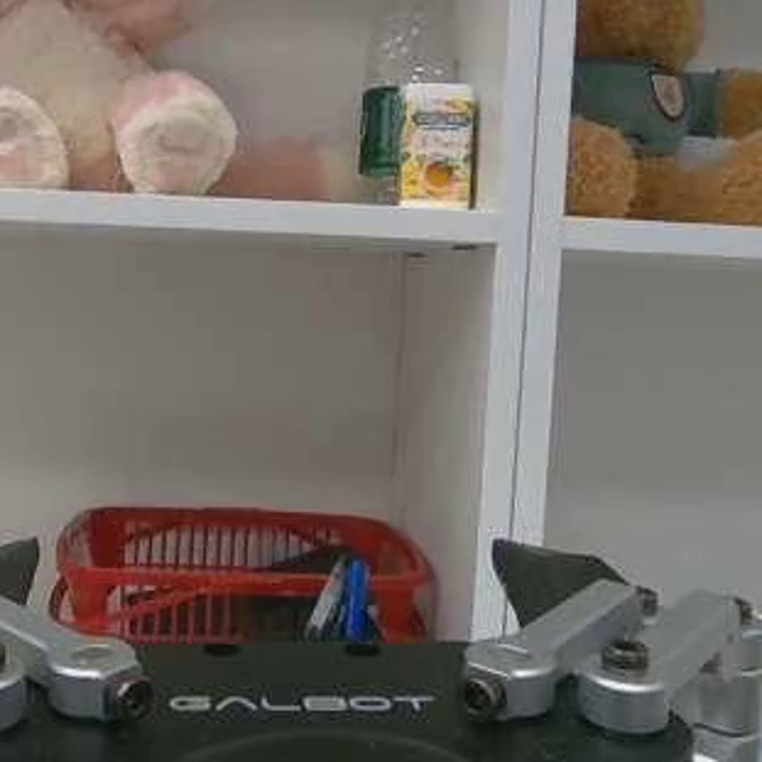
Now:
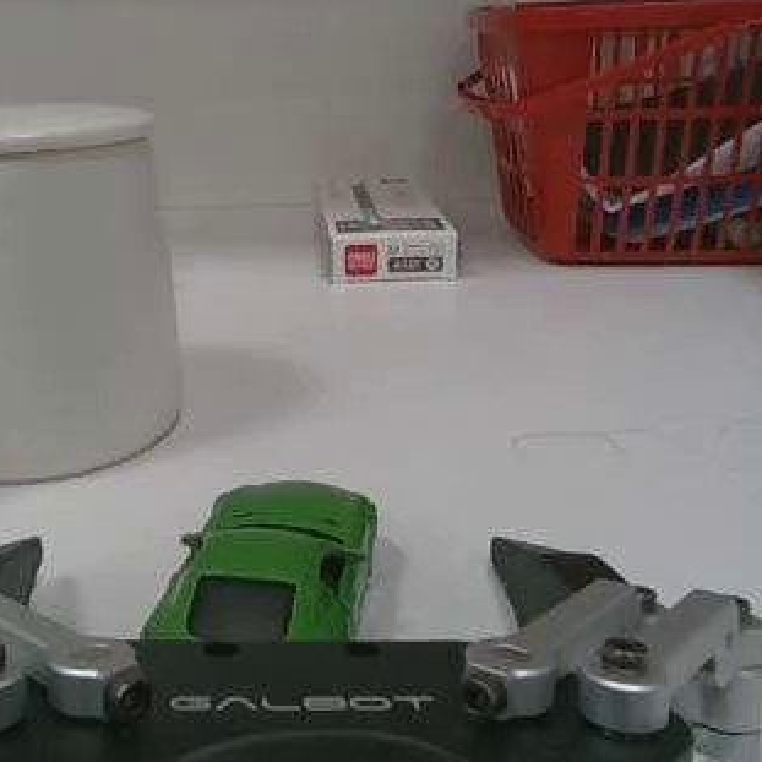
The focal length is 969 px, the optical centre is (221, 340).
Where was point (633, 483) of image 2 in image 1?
out of view
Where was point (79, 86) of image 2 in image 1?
out of view
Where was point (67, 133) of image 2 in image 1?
out of view
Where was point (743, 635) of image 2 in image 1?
on the gripper
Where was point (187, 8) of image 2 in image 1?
out of view
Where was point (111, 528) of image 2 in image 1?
out of view
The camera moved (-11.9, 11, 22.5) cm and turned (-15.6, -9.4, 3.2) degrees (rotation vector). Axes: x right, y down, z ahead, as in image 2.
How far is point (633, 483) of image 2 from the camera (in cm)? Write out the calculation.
Match in image 1: out of view, so can't triangulate
Depth by eye ≈ 25.5 cm
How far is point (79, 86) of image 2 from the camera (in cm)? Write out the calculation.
Match in image 1: out of view, so can't triangulate
Depth by eye ≈ 60.7 cm
